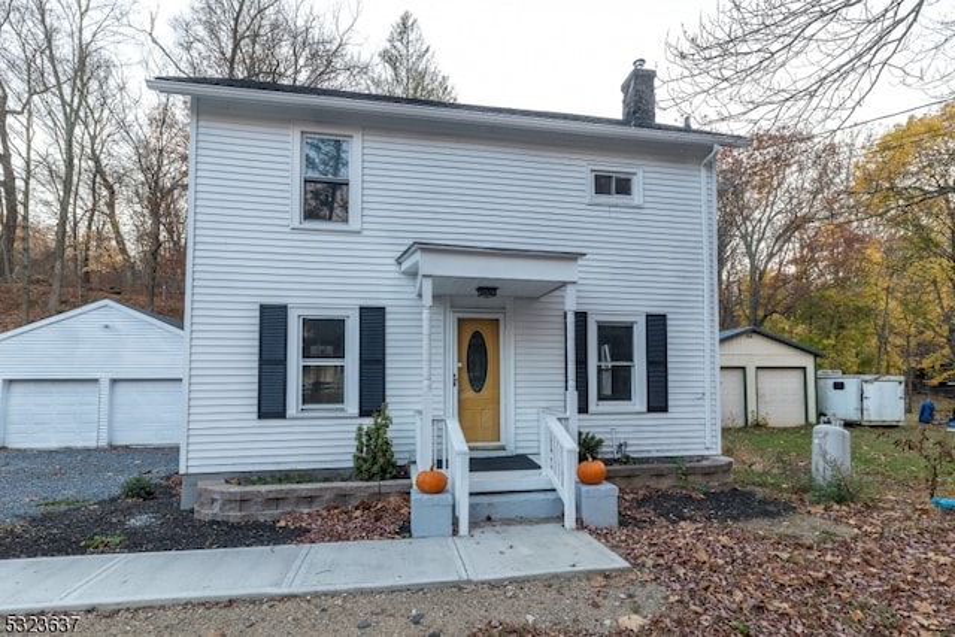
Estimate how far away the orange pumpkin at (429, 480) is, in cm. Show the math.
Endpoints: (414, 481), (448, 481)
True size ≈ 34.6 cm
Size in pixels = 448 - 414 = 34 px
Focal length ≈ 520 px
Distance from the camera = focal length * true size / size in pixels = 520 * 34.6 / 34 = 529.2 cm
